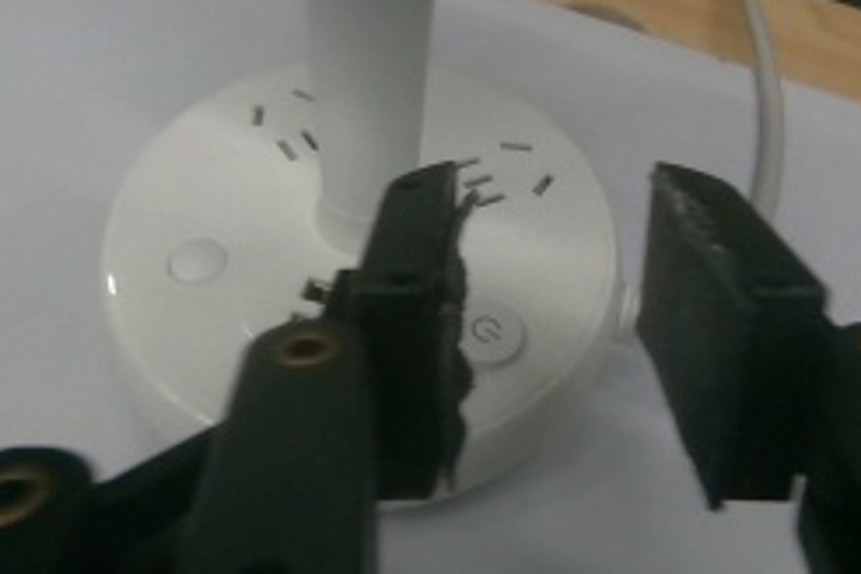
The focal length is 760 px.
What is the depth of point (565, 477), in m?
0.169
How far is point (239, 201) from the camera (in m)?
0.172
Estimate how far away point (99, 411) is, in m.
0.167
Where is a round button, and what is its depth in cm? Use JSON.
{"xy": [491, 341], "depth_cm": 15.4}
